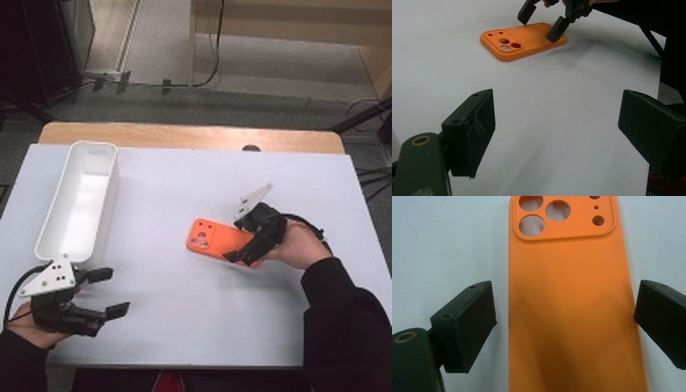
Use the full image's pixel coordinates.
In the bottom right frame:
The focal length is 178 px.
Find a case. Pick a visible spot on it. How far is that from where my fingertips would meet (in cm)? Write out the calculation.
Where the fingertips would meet: at (566, 304), depth ≈ 11.2 cm
Case: at (571, 298), depth ≈ 10.5 cm
Ahead = object depth - fingertip depth = 10.5 - 11.2 = -0.7 cm
Right of the fingertips ≈ 0.3 cm
Down from the fingertips ≈ -0.4 cm
Distance = √(ahead² + right² + down²) = √((-0.7)² + 0.3² + (-0.4)²) = 0.9 cm
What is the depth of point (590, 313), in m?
0.103
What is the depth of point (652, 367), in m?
0.104
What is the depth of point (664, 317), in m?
0.074
